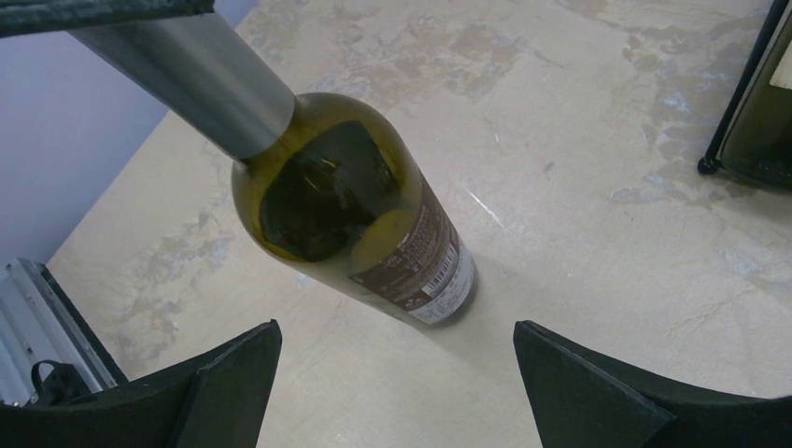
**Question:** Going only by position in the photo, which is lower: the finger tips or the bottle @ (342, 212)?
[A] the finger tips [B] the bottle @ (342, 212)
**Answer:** [A]

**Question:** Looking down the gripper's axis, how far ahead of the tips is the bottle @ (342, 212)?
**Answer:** 23 millimeters

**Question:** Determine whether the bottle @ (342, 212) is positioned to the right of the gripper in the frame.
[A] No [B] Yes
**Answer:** [A]

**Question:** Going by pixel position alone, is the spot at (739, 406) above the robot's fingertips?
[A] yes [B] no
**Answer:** [B]

